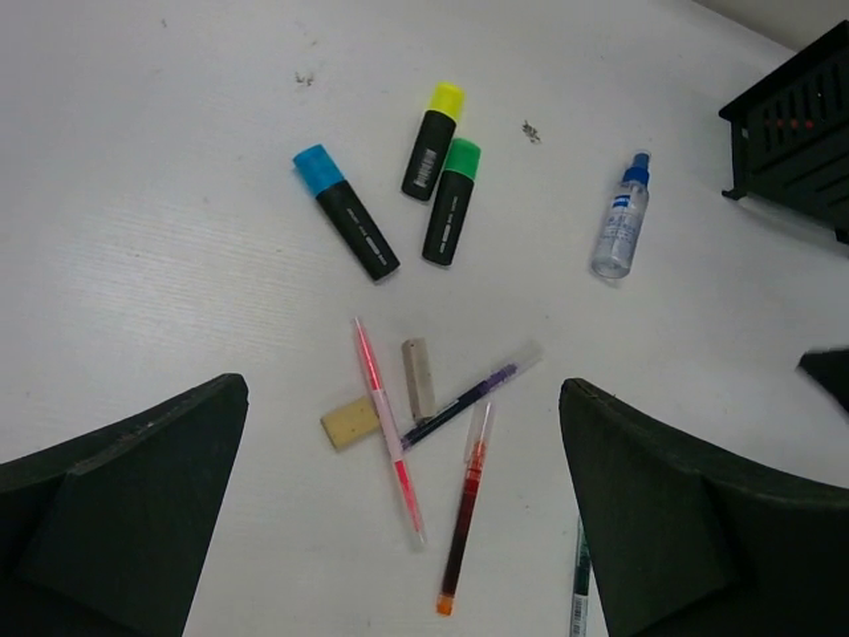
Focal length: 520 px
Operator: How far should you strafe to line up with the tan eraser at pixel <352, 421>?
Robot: 3.8 centimetres to the left
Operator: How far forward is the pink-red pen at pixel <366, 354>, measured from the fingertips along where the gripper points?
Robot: about 12.6 centimetres
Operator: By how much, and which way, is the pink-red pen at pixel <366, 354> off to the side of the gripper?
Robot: 3.1 centimetres to the left
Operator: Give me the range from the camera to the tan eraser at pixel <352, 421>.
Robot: about 33.3 centimetres
